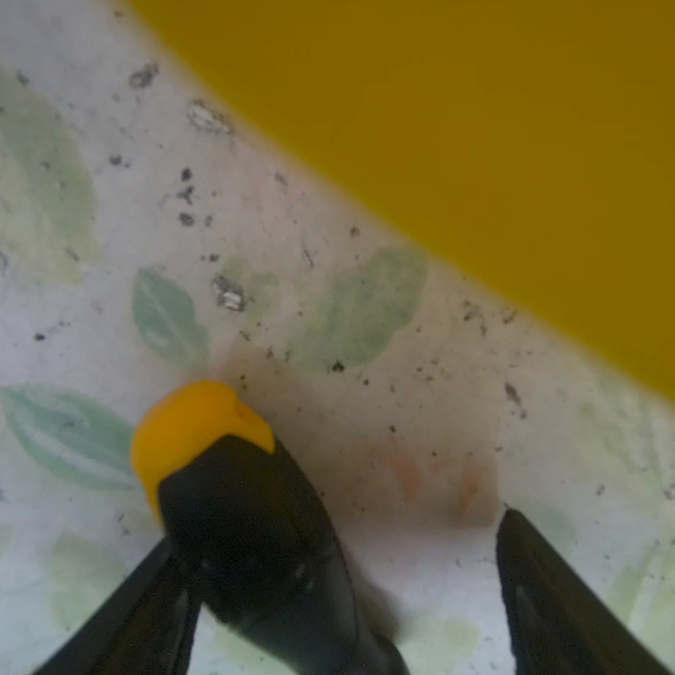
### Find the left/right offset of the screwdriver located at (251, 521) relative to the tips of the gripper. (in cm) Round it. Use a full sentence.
Lining my fingers up with the screwdriver located at (251, 521) takes a sideways move of 2 cm left.

